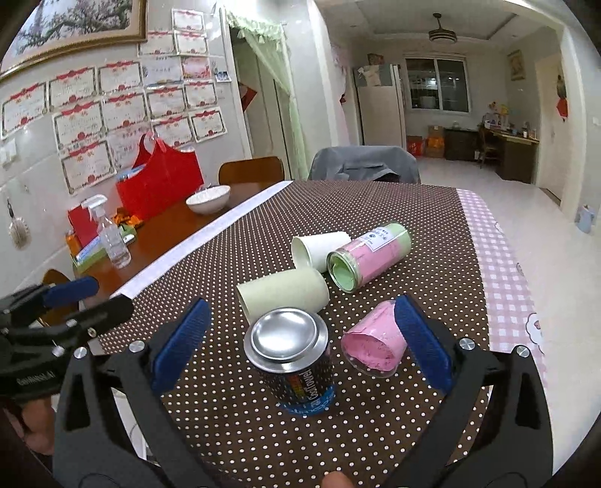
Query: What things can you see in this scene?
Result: I can see a dotted tablecloth with a dark can and several cups on it, a red bag, a white bowl, a pump bottle, certificates on the wall, and a fridge in the background.
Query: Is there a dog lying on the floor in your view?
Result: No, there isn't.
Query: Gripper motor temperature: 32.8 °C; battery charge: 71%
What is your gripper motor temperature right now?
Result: My gripper motor temperature is 32.8 °C.
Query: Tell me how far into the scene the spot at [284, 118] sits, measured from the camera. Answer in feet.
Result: About 8ft.
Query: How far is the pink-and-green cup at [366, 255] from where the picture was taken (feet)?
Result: About 1ft.
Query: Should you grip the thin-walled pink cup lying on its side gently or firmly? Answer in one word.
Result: Gently
